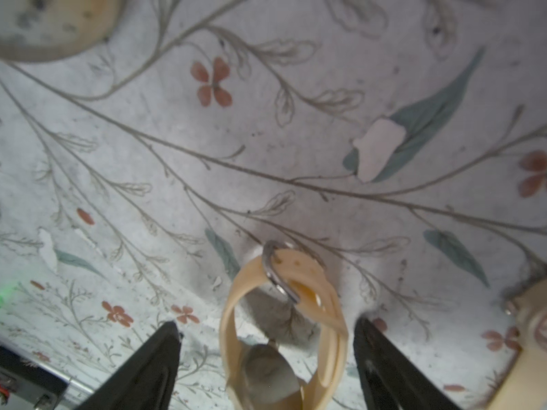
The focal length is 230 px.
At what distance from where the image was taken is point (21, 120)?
8.0 centimetres

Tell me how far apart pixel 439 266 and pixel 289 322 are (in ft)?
0.207

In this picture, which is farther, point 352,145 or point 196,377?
point 196,377

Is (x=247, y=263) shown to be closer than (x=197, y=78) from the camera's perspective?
No

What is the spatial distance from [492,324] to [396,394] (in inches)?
1.81

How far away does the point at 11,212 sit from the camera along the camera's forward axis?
108 millimetres

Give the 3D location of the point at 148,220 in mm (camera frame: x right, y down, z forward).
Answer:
(-49, 6, 90)

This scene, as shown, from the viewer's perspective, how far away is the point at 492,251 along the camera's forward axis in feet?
0.224

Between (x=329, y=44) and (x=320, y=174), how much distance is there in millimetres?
30

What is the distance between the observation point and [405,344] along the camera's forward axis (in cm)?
9.5

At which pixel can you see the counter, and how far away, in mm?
[280, 142], 66 mm

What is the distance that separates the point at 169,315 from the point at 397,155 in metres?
0.124

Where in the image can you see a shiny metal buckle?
(273, 275)

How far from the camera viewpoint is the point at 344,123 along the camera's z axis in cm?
6.0

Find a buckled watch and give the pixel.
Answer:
(331,316)

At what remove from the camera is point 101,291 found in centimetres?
12.3

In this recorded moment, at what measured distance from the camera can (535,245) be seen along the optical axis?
0.213ft

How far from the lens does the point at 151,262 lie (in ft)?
0.335

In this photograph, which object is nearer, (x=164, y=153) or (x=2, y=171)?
(x=164, y=153)

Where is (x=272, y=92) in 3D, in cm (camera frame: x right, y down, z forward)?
(0.0, -2.8, 6.0)
